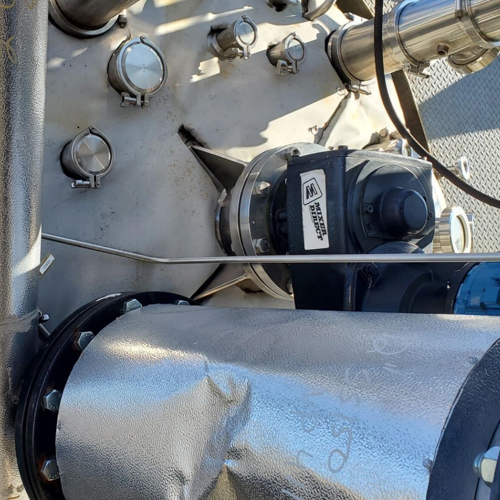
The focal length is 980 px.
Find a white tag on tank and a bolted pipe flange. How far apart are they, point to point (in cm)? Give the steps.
White tag on tank: at (314, 209), depth ≈ 150.9 cm
Bolted pipe flange: at (48, 417), depth ≈ 127.4 cm
Difference across the image ≈ 46.8 cm
Depth difference = 150.9 − 127.4 = 23.5 cm
Total distance = √(difference across the image² + depth difference²) = √(46.8² + 23.5²) = 52.4 cm
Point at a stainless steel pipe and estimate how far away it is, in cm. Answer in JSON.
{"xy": [430, 30], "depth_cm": 179.0}
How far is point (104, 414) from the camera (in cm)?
120.2
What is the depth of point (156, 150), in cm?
170.5
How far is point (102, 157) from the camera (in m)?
1.597
